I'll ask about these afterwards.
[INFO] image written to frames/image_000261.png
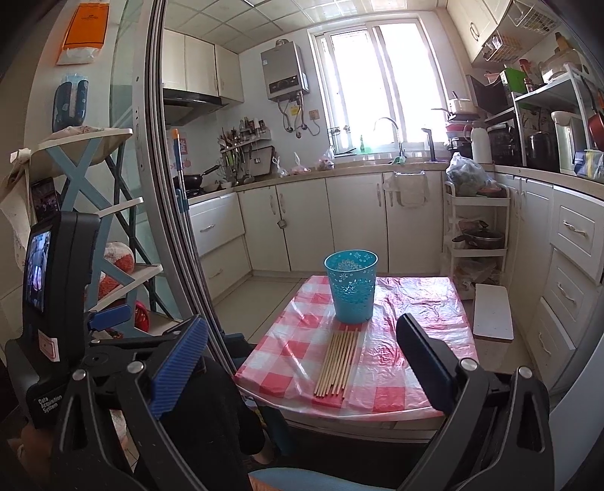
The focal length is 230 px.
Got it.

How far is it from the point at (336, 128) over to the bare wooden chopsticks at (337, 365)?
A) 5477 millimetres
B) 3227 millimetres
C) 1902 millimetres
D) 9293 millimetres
C)
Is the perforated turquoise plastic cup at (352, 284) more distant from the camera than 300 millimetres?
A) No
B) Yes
B)
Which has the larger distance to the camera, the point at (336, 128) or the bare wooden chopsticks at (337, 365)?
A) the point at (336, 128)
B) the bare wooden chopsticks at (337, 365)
A)
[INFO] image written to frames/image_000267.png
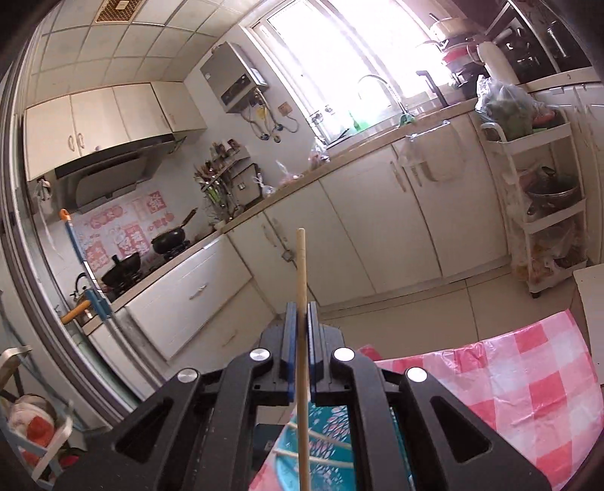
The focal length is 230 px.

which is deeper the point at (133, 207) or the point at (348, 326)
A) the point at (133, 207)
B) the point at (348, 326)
A)
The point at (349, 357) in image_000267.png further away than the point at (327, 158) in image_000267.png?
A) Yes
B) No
B)
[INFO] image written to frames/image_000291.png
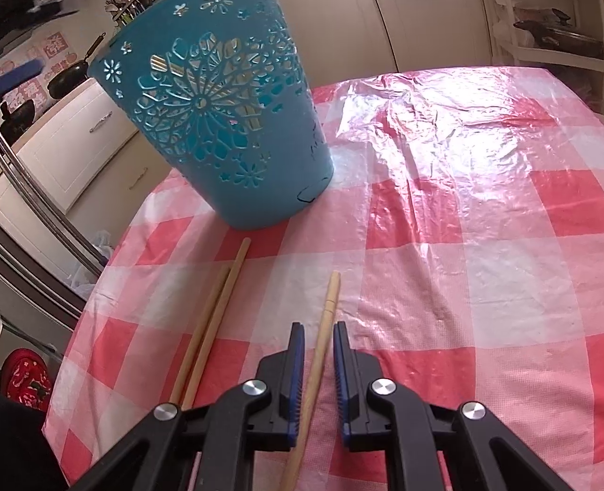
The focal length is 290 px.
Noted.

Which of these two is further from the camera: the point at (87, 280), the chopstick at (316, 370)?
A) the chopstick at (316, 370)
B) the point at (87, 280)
B)
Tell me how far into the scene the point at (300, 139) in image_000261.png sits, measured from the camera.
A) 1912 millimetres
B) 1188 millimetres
A)
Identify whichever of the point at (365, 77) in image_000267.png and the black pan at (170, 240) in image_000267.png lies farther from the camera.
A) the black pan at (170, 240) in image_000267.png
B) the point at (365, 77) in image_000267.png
A)
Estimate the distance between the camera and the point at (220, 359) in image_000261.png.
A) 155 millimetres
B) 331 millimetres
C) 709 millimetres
C)
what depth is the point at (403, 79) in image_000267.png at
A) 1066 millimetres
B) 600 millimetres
A)
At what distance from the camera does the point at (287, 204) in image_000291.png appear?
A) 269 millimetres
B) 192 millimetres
B)
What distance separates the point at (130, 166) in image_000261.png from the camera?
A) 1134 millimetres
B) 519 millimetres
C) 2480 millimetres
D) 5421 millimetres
B)
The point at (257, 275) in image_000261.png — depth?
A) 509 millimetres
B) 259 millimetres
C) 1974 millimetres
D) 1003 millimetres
C)
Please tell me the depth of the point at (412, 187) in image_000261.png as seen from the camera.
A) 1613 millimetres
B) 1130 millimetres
B)
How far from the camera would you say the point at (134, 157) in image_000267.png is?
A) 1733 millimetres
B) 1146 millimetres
B)
